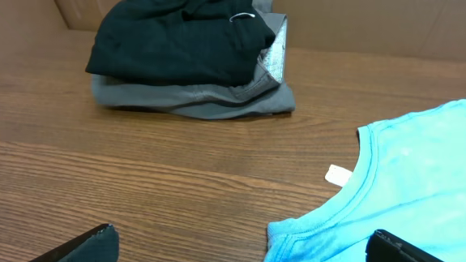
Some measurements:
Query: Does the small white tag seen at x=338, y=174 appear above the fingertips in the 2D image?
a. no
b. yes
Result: b
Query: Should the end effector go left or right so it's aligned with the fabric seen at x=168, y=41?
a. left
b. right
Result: a
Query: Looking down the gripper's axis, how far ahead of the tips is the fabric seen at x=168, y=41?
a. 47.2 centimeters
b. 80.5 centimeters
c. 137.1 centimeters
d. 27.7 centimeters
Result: d
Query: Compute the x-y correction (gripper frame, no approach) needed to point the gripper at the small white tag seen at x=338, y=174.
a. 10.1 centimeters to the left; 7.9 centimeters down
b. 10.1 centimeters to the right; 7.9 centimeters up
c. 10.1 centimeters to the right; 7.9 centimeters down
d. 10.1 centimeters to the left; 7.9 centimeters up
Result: c
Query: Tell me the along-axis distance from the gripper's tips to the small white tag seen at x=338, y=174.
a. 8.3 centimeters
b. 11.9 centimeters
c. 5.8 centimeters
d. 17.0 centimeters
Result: d
